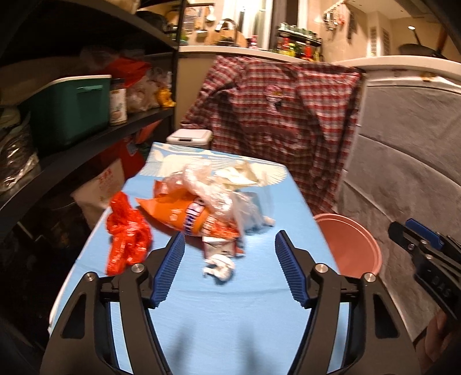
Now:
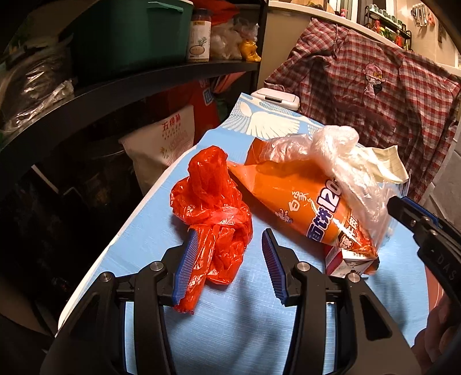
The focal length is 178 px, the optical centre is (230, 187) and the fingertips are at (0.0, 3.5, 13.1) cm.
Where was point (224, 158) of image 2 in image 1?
[126, 197]
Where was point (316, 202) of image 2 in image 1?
[185, 212]
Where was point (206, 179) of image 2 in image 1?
[118, 210]
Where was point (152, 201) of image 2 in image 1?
[98, 232]
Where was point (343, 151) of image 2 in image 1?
[202, 176]
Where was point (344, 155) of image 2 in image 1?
[203, 178]
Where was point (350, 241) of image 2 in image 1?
[208, 230]
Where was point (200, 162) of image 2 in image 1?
[113, 201]
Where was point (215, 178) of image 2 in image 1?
[123, 208]
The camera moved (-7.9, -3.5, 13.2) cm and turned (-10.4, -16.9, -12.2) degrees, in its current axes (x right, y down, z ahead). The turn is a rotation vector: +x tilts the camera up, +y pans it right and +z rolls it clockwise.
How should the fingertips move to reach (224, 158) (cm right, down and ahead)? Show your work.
In image 1: (126, 197)
Lens distortion: too large to triangulate
Depth by eye ≈ 15.1 cm
Right of the camera = (x - centre x) · depth / focal length = (224 - 230) · 15.1 / 178 = -0.5 cm
Down from the camera = (y - centre y) · depth / focal length = (158 - 187) · 15.1 / 178 = -2.5 cm
From the fingertips = (right, down, depth) - fingertips = (-0.5, -2.5, 15.1) - (0.0, 3.5, 13.1) = (-0.5, -6.0, 2.0) cm
Between the fingers? no
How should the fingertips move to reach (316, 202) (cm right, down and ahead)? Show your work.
In image 1: (185, 212)
Lens distortion: too large to triangulate
Depth by eye ≈ 17.2 cm
Right of the camera ≈ 9.0 cm
Down from the camera ≈ 1.5 cm
From the fingertips = (right, down, depth) - fingertips = (9.0, 1.5, 17.2) - (0.0, 3.5, 13.1) = (9.0, -2.0, 4.1) cm
Between the fingers? no
